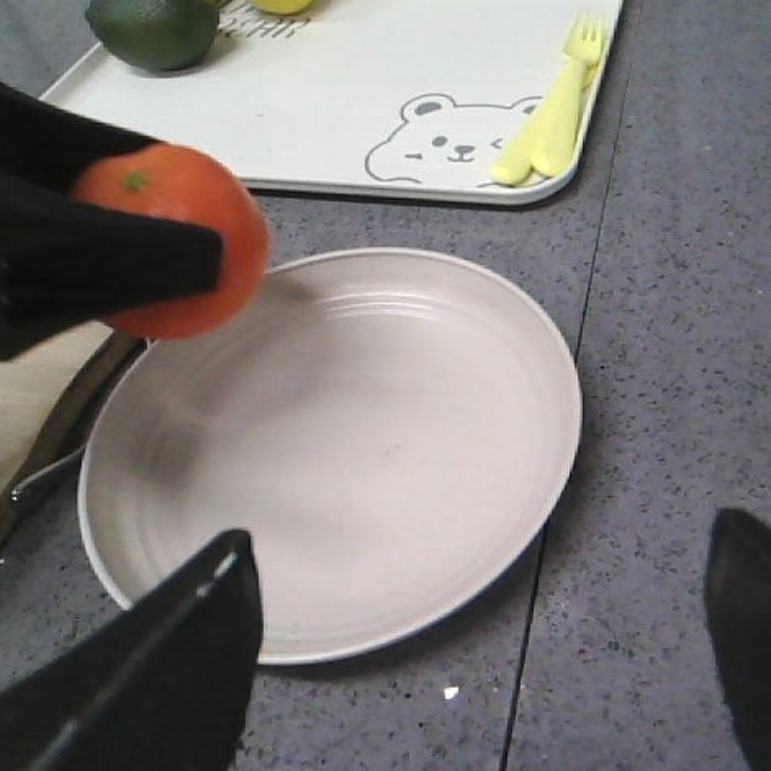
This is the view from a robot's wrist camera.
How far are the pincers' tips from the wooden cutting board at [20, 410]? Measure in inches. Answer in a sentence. The Euclidean distance from the gripper fingertips to the wooden cutting board at [20, 410] is 12.4 inches.
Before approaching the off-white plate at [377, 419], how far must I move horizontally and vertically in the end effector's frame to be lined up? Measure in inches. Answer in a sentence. The in-plane displacement from the gripper axis to the off-white plate at [377, 419] amounts to 1.9 inches to the left and 2.9 inches down.
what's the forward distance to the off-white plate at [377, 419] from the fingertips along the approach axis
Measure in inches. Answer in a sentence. Moving straight along its axis, the tool tip reaches the level of the off-white plate at [377, 419] after 8.5 inches.
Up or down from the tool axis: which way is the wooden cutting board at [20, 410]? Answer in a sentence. For pointing at the wooden cutting board at [20, 410], the required vertical shift in the gripper frame is down.
